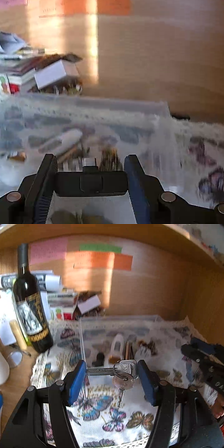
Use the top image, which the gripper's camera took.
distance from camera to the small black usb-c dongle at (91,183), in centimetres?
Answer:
It's roughly 10.5 centimetres from the lens.
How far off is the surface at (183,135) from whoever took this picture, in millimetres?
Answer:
312 millimetres, roughly.
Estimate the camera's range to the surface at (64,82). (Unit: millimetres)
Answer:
Roughly 365 millimetres from the viewpoint.
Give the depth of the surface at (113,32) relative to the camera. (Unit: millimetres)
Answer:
About 347 millimetres from the camera.
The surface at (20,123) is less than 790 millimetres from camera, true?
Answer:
Yes.
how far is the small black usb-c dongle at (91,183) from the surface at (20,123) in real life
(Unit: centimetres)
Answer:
About 26.2 centimetres, straight-line.
